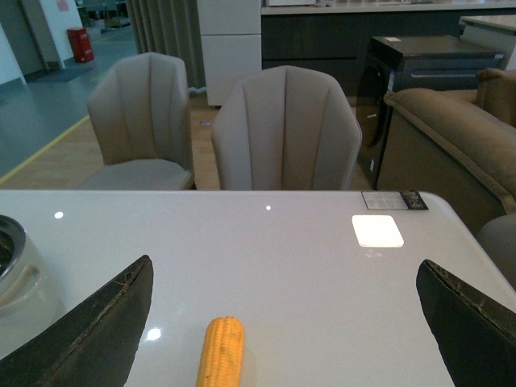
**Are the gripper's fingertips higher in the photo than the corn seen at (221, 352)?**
Yes.

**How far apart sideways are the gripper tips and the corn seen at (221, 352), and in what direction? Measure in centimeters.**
5.1 cm to the left.

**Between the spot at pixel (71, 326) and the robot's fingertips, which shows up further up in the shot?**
The robot's fingertips.

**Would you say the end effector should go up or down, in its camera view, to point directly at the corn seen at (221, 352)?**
Down.

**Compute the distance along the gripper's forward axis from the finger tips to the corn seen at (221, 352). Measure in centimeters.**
15.5 cm.

